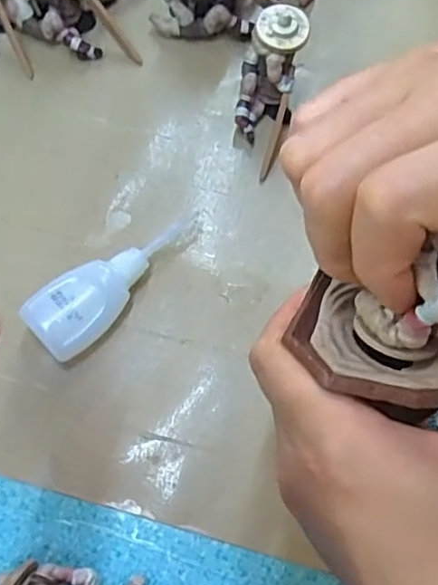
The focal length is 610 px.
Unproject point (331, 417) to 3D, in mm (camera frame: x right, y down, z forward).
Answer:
(33, 36, 175)

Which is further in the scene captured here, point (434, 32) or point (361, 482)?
point (434, 32)

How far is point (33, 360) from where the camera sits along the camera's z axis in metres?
0.305

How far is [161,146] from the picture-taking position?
0.349 m

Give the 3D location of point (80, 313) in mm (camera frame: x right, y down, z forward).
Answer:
(-67, 10, 294)

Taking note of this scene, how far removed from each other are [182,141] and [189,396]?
147 mm

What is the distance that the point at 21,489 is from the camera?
0.930 ft

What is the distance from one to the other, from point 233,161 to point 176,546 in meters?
0.207

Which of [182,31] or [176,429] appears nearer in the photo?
[176,429]

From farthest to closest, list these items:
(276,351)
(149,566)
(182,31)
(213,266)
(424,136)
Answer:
(182,31) → (213,266) → (149,566) → (276,351) → (424,136)

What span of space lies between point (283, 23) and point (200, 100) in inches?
2.85

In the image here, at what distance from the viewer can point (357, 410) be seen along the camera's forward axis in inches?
6.94

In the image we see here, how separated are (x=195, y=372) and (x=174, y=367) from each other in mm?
11

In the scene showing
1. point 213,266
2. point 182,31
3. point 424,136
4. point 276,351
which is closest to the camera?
point 424,136

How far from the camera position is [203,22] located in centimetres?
36.5

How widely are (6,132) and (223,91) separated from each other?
128mm

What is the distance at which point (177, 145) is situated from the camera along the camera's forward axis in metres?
0.351

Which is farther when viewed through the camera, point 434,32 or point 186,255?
point 434,32

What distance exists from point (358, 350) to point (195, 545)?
0.142 metres

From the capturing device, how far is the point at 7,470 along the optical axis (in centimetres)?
28.4

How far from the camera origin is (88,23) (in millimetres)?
374

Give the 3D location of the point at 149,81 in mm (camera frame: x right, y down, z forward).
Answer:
(-41, -123, 367)

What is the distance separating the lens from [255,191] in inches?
13.52
